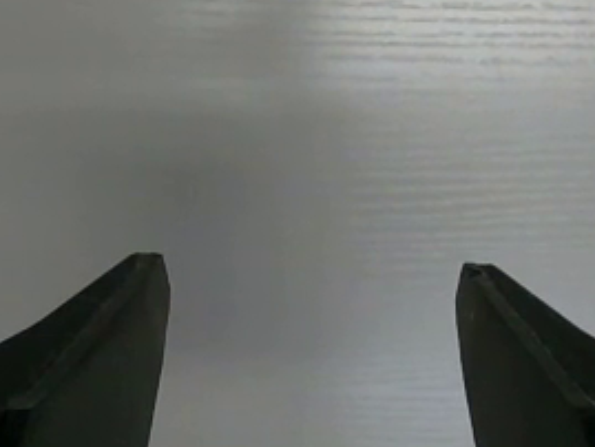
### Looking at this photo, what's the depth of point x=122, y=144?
0.302m.

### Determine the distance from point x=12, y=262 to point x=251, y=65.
0.109m.

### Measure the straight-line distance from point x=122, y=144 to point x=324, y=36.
0.079m.

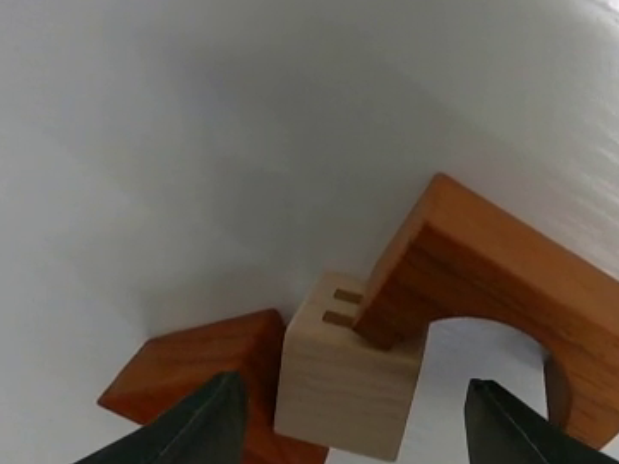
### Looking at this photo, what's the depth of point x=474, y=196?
0.146m.

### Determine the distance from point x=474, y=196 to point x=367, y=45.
0.039m.

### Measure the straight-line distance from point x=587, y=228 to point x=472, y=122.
0.035m.

